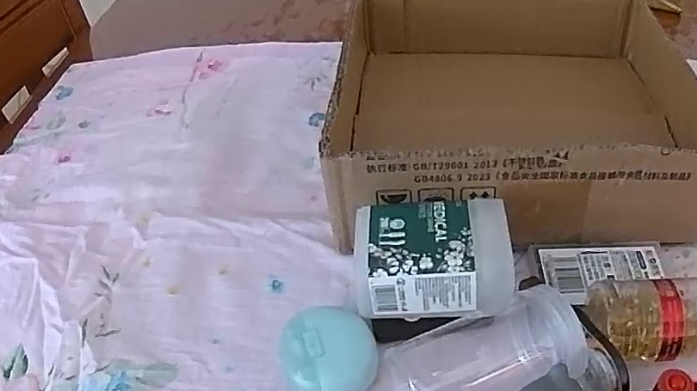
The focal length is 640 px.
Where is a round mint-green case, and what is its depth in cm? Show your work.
Position in the image: (329, 356)
Edges: (279, 356), (379, 356)
Size in pixels = 379 − 279 = 100 px
Physical size ≈ 5.2 cm
Distance = focal length × physical size ÷ size in pixels = 640 × 5.2 ÷ 100 = 33.3 cm
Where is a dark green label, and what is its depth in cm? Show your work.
Position in the image: (428, 256)
Edges: (419, 204), (422, 313)
Size in pixels = √((422 − 419)² + (313 − 204)²) = 109 px
Physical size ≈ 6.1 cm
Distance = focal length × physical size ÷ size in pixels = 640 × 6.1 ÷ 109 = 35.8 cm
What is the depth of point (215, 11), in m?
0.657
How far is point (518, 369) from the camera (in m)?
0.304
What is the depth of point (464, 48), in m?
0.546
